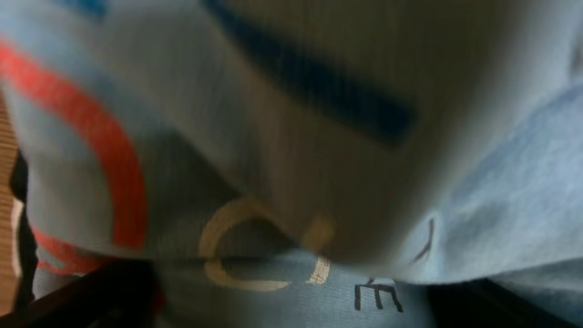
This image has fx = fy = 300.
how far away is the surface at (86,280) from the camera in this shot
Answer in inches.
around 2.8 inches
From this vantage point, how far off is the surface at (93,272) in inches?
around 3.0 inches
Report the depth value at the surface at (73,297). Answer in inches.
around 2.5 inches
